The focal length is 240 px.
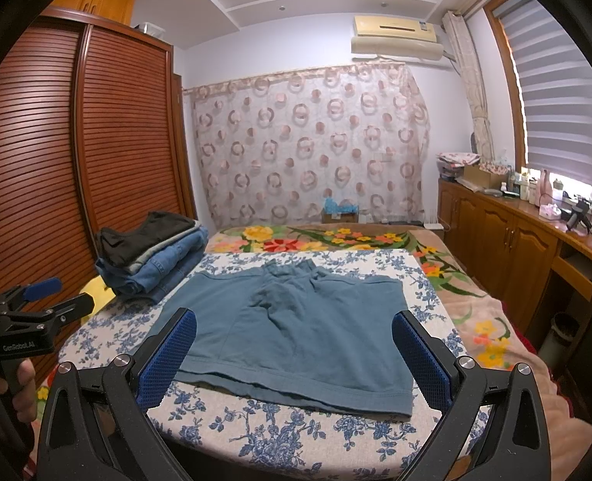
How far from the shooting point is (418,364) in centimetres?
7.8

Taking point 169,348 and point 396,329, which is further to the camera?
point 396,329

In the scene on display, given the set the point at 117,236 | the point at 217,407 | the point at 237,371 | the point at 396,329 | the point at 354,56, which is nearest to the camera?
the point at 396,329

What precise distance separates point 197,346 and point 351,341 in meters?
0.222

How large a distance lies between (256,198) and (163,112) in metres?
1.320

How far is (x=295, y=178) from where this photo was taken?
222.0 centimetres

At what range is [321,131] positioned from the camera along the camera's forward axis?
202.3cm

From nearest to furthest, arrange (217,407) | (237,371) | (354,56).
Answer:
(217,407) < (237,371) < (354,56)

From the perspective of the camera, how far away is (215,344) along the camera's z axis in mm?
311

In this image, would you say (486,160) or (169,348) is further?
(486,160)

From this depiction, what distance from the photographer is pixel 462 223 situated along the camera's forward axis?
1594 millimetres

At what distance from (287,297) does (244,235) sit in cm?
122.6

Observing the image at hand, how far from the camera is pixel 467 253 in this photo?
1.527m

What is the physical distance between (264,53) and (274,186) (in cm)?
140.3

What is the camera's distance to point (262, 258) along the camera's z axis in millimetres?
579

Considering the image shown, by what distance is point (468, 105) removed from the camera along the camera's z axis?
5.370 feet

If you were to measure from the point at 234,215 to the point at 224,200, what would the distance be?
0.193m

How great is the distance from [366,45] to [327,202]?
1.564 meters

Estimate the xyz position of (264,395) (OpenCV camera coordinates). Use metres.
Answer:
(-0.035, 0.177, 0.228)

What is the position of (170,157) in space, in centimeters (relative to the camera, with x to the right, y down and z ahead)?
(-77.6, -51.9, 126.8)

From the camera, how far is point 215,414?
20.3 centimetres

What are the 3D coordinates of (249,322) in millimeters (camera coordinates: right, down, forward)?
(-74, 129, 356)

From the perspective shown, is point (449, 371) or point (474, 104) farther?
point (474, 104)
